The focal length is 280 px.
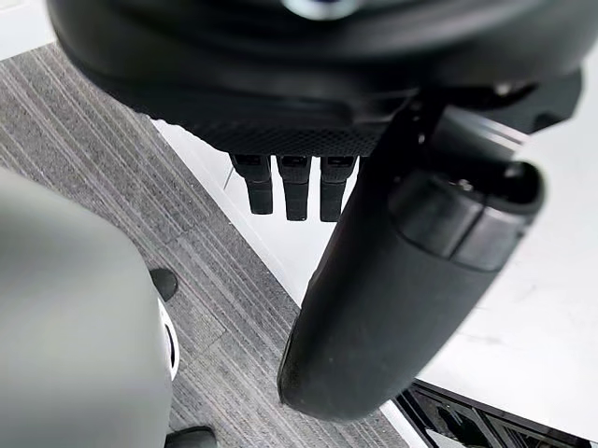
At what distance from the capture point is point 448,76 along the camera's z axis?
0.044 metres

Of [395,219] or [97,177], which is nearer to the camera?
[395,219]

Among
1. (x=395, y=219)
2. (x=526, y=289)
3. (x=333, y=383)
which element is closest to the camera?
(x=395, y=219)

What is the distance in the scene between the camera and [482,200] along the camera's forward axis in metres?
0.040

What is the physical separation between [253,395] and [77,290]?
58.7 cm

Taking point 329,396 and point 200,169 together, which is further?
point 200,169

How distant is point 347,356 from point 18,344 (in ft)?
0.285

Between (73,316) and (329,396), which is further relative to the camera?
(73,316)

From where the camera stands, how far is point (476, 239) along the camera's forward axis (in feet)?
0.140

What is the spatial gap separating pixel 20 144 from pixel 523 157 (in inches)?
29.94

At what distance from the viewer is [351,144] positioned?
0.070 meters

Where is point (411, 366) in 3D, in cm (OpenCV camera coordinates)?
(2.2, 2.8, 6.1)

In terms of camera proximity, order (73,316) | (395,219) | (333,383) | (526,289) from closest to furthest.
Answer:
1. (395,219)
2. (333,383)
3. (73,316)
4. (526,289)

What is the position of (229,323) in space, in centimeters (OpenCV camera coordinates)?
(-17.9, 18.4, 59.6)

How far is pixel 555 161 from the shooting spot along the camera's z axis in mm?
131

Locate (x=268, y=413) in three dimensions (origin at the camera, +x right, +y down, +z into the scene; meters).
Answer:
(-0.095, 0.378, 0.599)

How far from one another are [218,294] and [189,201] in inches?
8.35

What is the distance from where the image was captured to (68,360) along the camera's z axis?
0.077 m

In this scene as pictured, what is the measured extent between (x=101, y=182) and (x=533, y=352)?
0.710 m

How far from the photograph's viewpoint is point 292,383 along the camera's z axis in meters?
0.071

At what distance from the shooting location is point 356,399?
6.8 cm

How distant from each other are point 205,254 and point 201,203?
4.39 inches

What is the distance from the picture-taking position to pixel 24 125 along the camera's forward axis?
1.683ft
